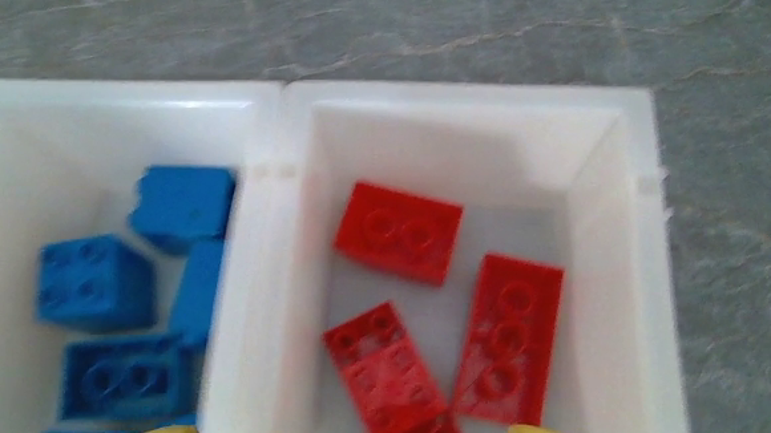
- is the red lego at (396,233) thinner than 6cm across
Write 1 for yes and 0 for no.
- 1
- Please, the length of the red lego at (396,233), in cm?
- 4.7cm.
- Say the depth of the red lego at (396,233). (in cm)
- About 21.6cm from the camera.
